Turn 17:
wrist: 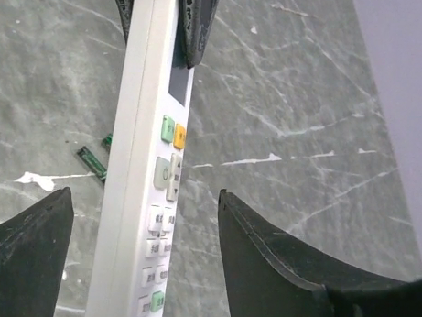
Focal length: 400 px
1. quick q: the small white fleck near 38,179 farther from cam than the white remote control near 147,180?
yes
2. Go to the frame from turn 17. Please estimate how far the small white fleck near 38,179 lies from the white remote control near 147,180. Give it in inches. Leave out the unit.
8.7
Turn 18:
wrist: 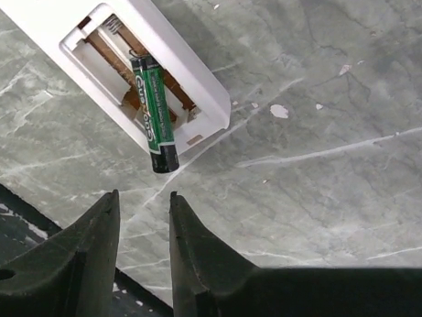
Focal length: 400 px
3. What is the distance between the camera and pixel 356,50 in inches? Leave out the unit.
6.0
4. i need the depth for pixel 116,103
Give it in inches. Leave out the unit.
5.5
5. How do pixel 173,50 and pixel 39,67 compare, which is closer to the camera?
pixel 173,50
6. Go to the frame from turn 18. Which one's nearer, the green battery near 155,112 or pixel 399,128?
green battery near 155,112
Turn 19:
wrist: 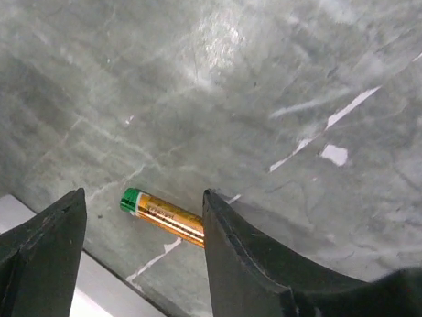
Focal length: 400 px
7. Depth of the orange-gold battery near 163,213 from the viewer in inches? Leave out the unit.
6.4
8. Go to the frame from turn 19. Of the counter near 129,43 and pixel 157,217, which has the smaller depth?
counter near 129,43
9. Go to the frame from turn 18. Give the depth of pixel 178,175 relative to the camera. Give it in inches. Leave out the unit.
7.5
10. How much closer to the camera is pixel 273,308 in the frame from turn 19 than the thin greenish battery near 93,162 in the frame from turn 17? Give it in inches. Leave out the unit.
11.8
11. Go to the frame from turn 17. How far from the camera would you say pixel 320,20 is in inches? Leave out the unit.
25.8
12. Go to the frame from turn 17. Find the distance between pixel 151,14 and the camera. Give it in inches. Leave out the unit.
6.3
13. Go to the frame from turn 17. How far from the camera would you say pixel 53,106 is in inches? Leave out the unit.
13.8
